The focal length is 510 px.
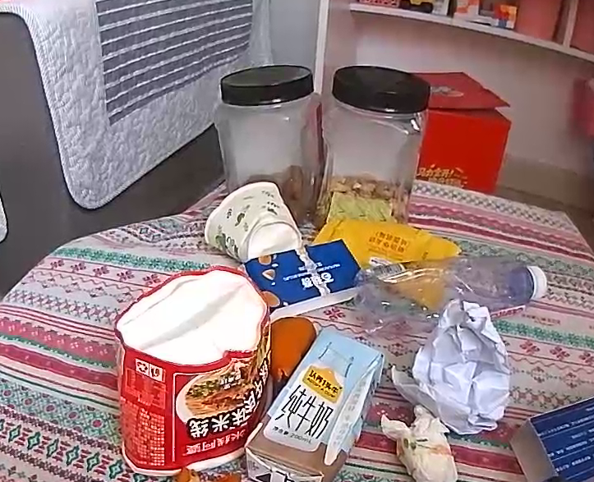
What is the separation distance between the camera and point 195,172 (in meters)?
0.98

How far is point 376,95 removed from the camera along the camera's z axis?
1.411ft

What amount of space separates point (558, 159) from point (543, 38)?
386 mm

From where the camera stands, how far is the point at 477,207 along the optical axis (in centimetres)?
58.8

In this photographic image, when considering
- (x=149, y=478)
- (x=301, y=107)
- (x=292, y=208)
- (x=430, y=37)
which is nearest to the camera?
(x=149, y=478)

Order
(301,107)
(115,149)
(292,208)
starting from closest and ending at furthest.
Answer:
(301,107), (292,208), (115,149)

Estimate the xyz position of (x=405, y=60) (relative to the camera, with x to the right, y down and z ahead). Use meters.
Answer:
(0.266, -0.474, 1.227)

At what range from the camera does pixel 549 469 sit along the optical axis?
25.0cm

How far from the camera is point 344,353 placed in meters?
0.34

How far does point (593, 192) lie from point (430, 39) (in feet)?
1.98

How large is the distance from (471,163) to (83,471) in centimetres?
88.4

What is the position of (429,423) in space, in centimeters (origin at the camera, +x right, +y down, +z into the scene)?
(8.1, 11.0, 28.8)

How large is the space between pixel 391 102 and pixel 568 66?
3.187 ft

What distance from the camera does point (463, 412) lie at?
283mm

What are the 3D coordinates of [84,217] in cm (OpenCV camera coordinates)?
(-29.5, -4.3, 66.5)

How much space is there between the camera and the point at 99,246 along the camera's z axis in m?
0.50

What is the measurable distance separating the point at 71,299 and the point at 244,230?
16.8 cm

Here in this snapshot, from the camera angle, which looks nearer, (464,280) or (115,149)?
(464,280)

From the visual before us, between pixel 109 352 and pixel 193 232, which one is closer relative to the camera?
pixel 109 352

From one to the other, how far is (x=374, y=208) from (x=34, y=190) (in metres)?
0.46

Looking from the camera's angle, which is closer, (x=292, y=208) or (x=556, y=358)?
(x=556, y=358)

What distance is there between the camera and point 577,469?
243mm

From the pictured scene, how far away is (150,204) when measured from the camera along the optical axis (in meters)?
0.84
